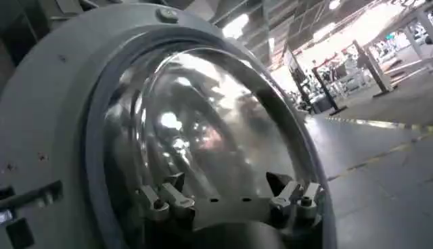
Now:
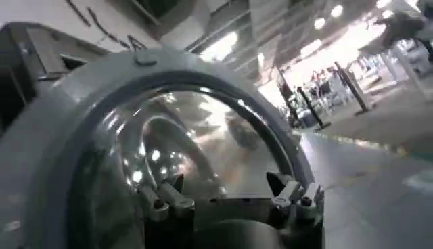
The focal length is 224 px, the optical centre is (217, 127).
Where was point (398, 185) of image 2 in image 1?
[432, 162]
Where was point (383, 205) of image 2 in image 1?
[415, 182]
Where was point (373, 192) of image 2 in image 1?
[401, 170]
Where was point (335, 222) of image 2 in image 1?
[360, 200]
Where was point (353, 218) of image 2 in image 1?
[381, 196]
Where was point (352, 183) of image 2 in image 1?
[375, 162]
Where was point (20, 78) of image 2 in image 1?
[35, 17]
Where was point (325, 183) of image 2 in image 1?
[345, 165]
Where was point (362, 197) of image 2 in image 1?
[390, 176]
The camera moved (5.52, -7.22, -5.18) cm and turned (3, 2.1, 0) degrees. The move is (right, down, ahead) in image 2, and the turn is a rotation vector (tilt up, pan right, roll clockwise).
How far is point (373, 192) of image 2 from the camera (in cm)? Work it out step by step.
Match in image 1: (401, 170)
Lens distortion: small
Corrected for the turn = (401, 170) rotated by (-3, -2.1, 0) degrees = (390, 181)
Parallax in x = 390 - 373 = 17 px
Pixels from centre = 390 - 217 = 173 px
Depth = (focal length * move right - pixels from centre * move ahead) / parallax = (224 * 5.52 - 173 * (-5.18)) / 17 = (1236.48 - (-896.14)) / 17 = 2132.62 / 17 = 125.4 cm
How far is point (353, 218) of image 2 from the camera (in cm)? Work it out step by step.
Match in image 1: (381, 196)
Lens distortion: small
Corrected for the turn = (381, 196) rotated by (-3, -2.1, 0) degrees = (371, 207)
Parallax in x = 371 - 353 = 18 px
Pixels from centre = 371 - 217 = 154 px
Depth = (focal length * move right - pixels from centre * move ahead) / parallax = (224 * 5.52 - 154 * (-5.18)) / 18 = (1236.48 - (-797.72)) / 18 = 2034.2 / 18 = 113.0 cm
